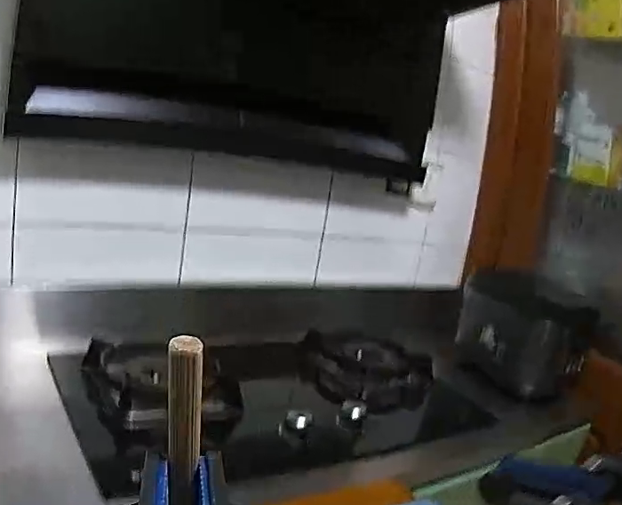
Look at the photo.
Query: Compute the depth of the spot at x=492, y=58 in camera coordinates. I need it in meters.
Result: 1.430 meters
Query: Give the range difference of the spot at x=96, y=289 relative to the spot at x=50, y=85. I need it in meters.
Result: 0.145 meters
Query: How much farther off is the spot at x=607, y=223 than the spot at x=12, y=183? I need it in meters.
Result: 0.417 meters
Query: Estimate, in the real 3D scene, the distance from the spot at x=607, y=223 to the spot at x=492, y=58. I need it in meters.
Result: 0.539 meters
Query: If I'm looking through this camera, how far away is the spot at x=593, y=124? I need it in meters.
Result: 1.281 meters
